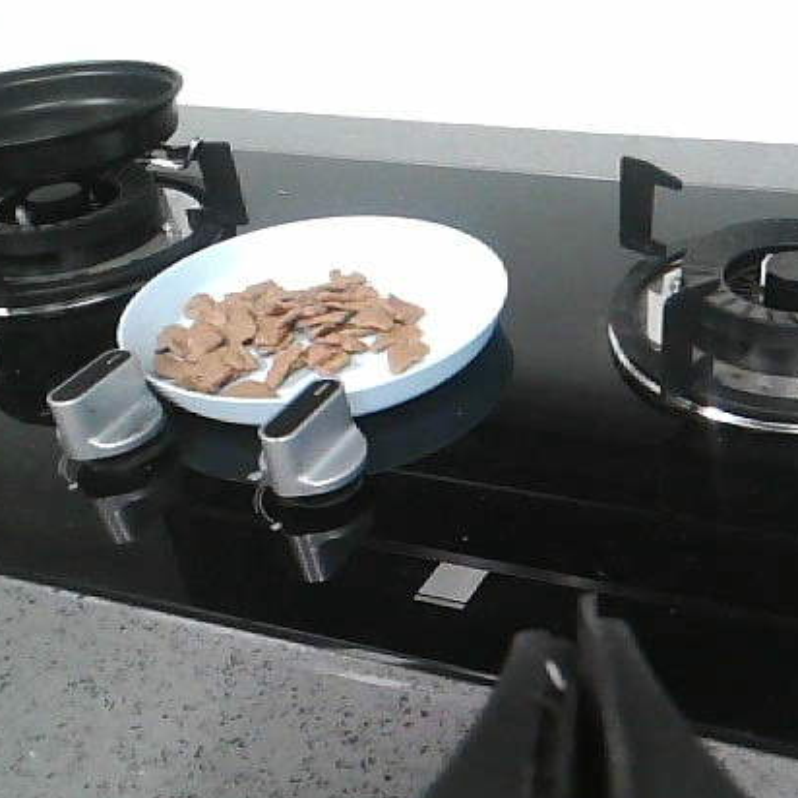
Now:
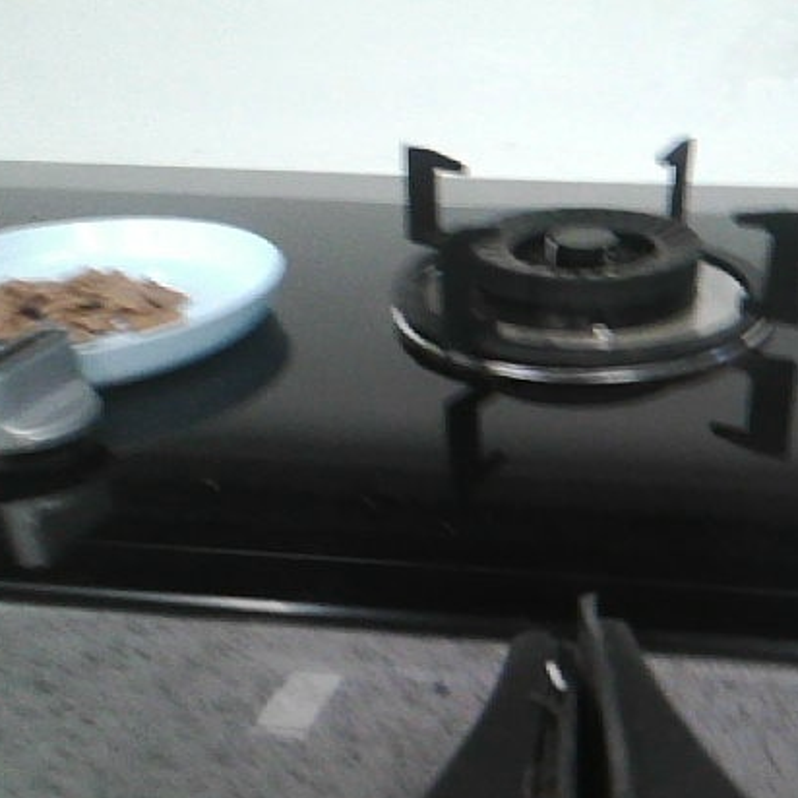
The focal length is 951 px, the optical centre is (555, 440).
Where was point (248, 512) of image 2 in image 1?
[496, 574]
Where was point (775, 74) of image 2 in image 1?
out of view
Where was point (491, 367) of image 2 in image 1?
[705, 412]
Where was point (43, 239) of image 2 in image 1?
[293, 236]
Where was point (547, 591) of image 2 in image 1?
[763, 695]
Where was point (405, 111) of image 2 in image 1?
[615, 68]
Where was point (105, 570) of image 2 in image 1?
[384, 628]
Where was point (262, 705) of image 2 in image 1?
hidden
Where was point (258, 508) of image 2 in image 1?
[503, 570]
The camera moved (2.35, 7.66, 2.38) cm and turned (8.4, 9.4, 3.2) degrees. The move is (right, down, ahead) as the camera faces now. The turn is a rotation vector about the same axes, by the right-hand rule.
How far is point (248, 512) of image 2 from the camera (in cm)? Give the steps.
Match in image 1: (496, 574)
Lens distortion: small
Corrected for the turn = (496, 574) rotated by (-8.4, -9.4, -3.2) degrees = (344, 733)
Shift in y = 733 - 512 = 221 px
Pixels from centre = 733 - 440 = 293 px
Depth = (focal length * move down - pixels from centre * move ahead) / shift = (951 * 7.66 - 293 * 2.38) / 221 = (7284.66 - 697.34) / 221 = 6587.32 / 221 = 29.8 cm
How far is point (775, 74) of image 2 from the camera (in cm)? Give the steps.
Match in image 1: out of view, so can't triangulate
Depth ≈ 65.6 cm
